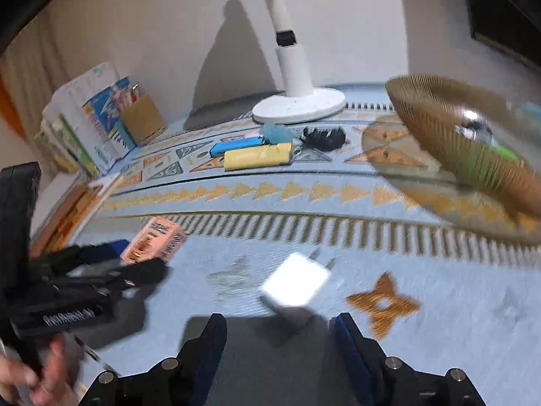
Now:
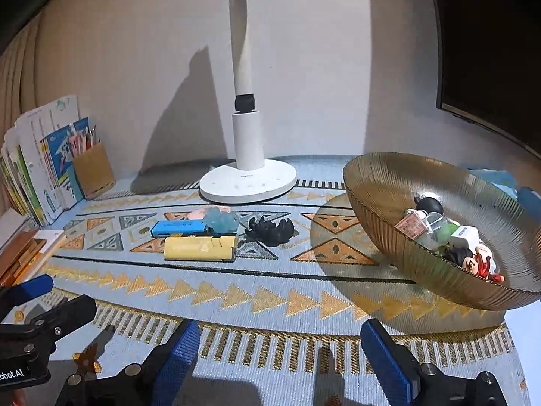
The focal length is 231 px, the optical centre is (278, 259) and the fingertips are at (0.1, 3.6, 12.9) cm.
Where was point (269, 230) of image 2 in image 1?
[321, 138]
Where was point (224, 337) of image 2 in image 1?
[284, 221]
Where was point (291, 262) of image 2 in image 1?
[344, 163]
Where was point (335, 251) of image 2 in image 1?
[386, 155]
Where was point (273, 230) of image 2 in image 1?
[325, 138]
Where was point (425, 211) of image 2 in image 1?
[472, 128]
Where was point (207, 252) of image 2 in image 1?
[265, 157]
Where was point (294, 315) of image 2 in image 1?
[349, 202]
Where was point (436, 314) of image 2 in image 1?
[481, 218]
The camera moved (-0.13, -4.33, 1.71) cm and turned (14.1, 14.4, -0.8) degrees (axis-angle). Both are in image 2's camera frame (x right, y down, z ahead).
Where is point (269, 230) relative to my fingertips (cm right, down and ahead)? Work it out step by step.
Match in image 1: (321, 138)
Lens distortion: too large to triangulate
Depth: about 23.4 cm
Right of the camera = (x - centre x) * depth / focal length = (269 - 278) * 23.4 / 231 = -0.9 cm
Down from the camera = (y - centre y) * depth / focal length = (230 - 259) * 23.4 / 231 = -2.9 cm
Offset = (right, down, depth) - fingertips = (-0.9, -2.9, 23.4) - (0.1, 3.6, 12.9) = (-1.0, -6.5, 10.5) cm
Between the fingers? no
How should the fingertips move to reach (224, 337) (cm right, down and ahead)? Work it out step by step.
Match in image 1: (284, 221)
Lens distortion: too large to triangulate
Depth: about 16.0 cm
Right of the camera: about -4.0 cm
Down from the camera: about 5.8 cm
Offset = (right, down, depth) - fingertips = (-4.0, 5.8, 16.0) - (0.1, 3.6, 12.9) = (-4.1, 2.2, 3.1) cm
Between the fingers? no
